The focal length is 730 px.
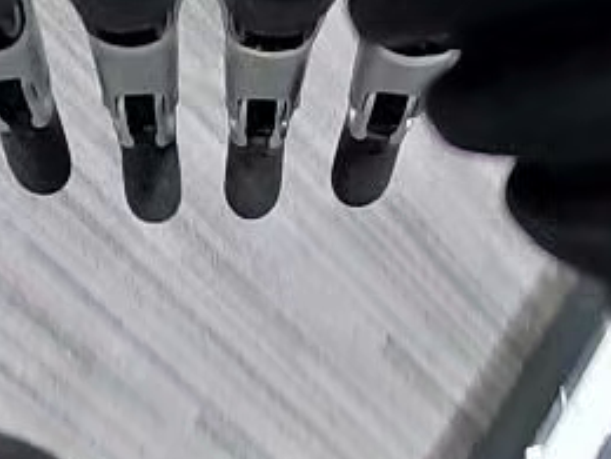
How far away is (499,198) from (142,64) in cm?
61.2

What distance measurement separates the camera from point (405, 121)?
171mm

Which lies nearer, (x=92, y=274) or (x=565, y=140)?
(x=565, y=140)

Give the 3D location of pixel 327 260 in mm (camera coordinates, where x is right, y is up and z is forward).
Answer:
(18, -27, 641)

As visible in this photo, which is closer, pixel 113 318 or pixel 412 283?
pixel 113 318

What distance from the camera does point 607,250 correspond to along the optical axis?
2.56 inches

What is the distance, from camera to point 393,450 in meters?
0.67

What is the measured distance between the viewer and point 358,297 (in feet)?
2.15

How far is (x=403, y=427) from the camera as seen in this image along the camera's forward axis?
26.64 inches

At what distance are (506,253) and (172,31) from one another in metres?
0.63

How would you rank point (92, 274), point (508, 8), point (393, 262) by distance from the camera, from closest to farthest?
point (508, 8) → point (92, 274) → point (393, 262)

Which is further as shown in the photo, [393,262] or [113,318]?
[393,262]

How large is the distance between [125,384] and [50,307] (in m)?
0.09

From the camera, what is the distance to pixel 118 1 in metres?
0.11

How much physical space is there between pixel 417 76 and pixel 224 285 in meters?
0.46

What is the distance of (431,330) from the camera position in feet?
2.26

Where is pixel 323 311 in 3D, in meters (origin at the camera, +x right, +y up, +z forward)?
(0.014, -0.072, 0.639)

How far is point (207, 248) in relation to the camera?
59.2 centimetres

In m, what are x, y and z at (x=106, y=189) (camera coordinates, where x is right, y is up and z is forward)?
(-0.153, 0.031, 0.557)

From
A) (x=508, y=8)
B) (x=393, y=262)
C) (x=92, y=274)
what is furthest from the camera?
(x=393, y=262)

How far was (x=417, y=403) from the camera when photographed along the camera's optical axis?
0.68 metres

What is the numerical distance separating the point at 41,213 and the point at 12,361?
11.4cm

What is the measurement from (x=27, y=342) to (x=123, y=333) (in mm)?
75
